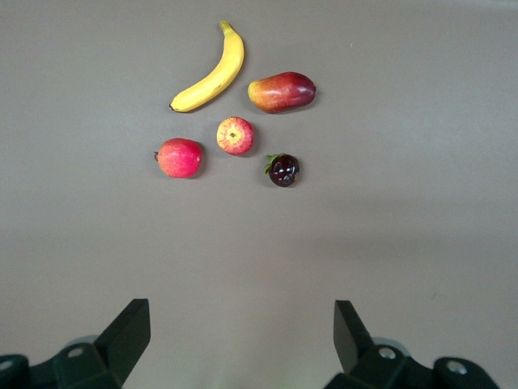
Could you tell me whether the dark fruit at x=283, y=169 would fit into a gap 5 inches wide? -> Yes
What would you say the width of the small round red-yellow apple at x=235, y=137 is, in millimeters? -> Roughly 67 millimeters
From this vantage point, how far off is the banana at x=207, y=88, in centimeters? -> Roughly 57.8 centimeters
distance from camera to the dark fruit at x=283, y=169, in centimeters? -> Roughly 57.4 centimeters
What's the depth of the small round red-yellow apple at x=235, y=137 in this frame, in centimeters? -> Roughly 56.2 centimeters
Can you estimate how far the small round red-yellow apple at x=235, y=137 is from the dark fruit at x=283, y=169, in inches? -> Roughly 4.1 inches
